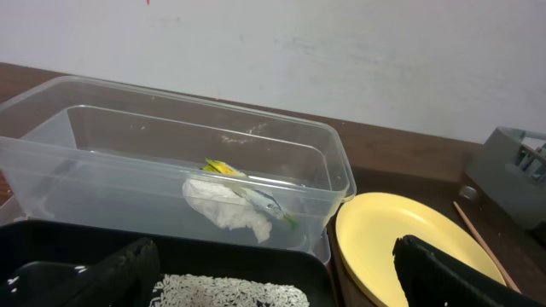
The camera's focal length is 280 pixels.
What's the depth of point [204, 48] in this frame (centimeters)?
54.1 cm
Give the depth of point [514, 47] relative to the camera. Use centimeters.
56.5 cm
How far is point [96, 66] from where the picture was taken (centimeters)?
54.9 cm
